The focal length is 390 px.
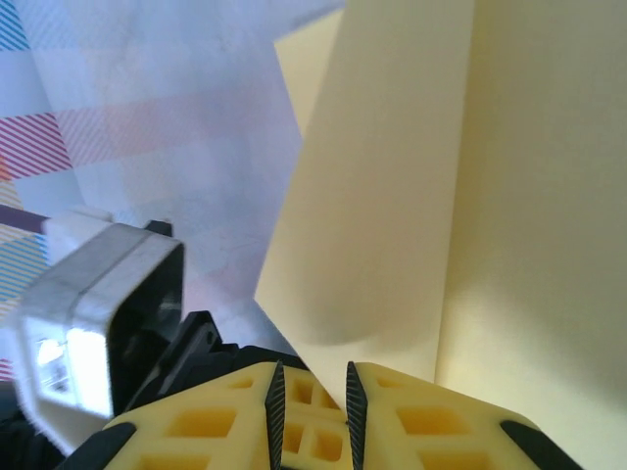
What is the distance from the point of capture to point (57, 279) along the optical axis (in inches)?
3.86

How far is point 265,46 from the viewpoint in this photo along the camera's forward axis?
0.135 m

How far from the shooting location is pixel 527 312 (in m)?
0.092

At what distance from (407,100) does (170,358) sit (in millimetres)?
137

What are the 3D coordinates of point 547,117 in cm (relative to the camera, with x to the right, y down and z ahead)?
(4.7, -2.3, 7.5)

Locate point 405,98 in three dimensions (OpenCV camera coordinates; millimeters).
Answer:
(24, -35, 97)

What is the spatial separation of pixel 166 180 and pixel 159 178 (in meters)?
0.015

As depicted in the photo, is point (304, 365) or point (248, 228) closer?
point (304, 365)

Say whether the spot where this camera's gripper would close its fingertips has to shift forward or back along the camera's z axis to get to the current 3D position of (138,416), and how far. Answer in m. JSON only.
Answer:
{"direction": "back", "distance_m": 0.028}

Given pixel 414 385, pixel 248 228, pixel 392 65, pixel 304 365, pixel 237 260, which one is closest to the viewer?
pixel 414 385

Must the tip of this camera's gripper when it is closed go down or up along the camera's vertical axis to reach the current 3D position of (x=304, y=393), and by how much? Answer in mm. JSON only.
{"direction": "down", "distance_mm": 26}

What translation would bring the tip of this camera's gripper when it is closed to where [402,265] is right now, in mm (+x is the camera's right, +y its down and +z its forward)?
(25, -27, 19)

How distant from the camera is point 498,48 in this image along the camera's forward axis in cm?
7.8

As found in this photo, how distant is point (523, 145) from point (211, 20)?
5.19 inches

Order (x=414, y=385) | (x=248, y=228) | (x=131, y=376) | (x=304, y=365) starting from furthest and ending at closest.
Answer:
(x=248, y=228) → (x=304, y=365) → (x=131, y=376) → (x=414, y=385)

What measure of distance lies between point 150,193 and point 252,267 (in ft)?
0.472

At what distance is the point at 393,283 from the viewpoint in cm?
11.6

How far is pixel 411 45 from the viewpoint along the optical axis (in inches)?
3.59

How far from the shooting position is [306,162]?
0.121 metres

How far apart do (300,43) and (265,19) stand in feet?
0.063

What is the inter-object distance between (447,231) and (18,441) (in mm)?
179

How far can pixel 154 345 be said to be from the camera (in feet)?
0.419

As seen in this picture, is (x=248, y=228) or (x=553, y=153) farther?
(x=248, y=228)

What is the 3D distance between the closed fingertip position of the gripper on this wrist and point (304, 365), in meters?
0.064

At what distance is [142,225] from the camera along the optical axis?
0.353 meters

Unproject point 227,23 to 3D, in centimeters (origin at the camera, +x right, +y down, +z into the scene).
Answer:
(-3.1, -8.2, 14.7)
